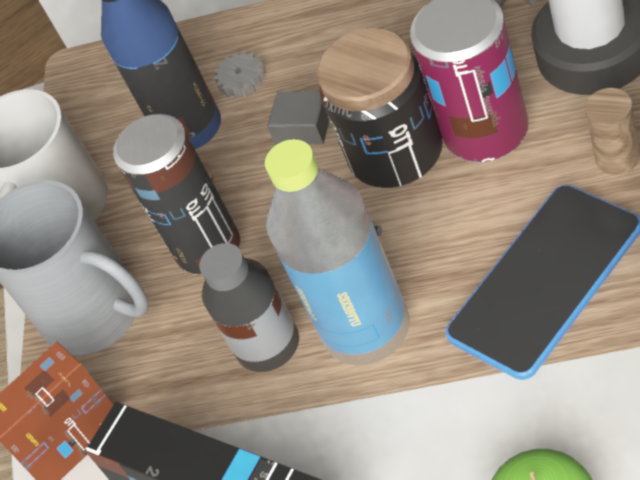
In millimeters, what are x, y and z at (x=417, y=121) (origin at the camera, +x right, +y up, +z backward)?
(71, 86, -1076)

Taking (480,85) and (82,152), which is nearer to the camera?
(480,85)

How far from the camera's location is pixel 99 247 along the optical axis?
1063 mm

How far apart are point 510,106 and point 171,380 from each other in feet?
1.035

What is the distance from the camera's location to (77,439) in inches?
40.98

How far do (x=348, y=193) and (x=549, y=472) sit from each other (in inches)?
8.37

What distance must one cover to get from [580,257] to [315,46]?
323mm

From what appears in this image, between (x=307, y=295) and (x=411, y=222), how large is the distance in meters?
0.151

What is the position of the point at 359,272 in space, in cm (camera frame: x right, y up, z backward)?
(2.6, -2.1, -96.1)

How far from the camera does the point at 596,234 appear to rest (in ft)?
3.413

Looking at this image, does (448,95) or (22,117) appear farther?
(22,117)

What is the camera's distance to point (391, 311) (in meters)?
1.012

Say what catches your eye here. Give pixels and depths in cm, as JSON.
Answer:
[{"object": "gear", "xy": [240, 75], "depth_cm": 122.1}, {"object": "mug", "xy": [72, 278], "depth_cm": 104.5}]

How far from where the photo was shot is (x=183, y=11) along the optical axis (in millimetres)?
1657

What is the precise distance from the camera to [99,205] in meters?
1.187

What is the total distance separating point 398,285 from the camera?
107.1 centimetres

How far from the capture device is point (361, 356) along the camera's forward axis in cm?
103.0

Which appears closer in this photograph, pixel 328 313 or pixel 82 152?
pixel 328 313
